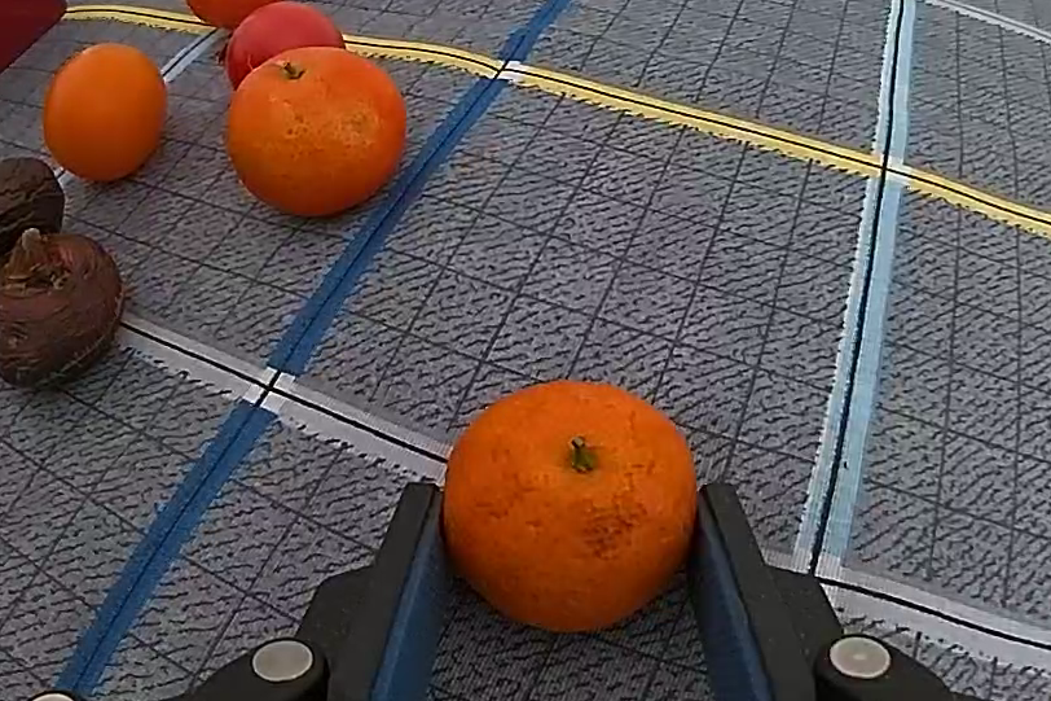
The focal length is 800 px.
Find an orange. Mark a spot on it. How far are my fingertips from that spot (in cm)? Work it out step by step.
Where the fingertips would meet: pixel (570, 526), depth: about 12.9 cm
Orange: pixel (570, 503), depth: about 10.4 cm
Ahead = object depth - fingertip depth = 10.4 - 12.9 = -2.5 cm
Right of the fingertips: about 0.0 cm
Down from the fingertips: about -1.1 cm
Straight-line distance = sqrt(ahead^2 + right^2 + down^2) = sqrt((-2.5)^2 + 0.0^2 + (-1.1)^2) = 2.7 cm
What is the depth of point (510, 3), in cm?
23.5
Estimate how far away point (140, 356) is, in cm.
15.1
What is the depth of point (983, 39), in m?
0.23
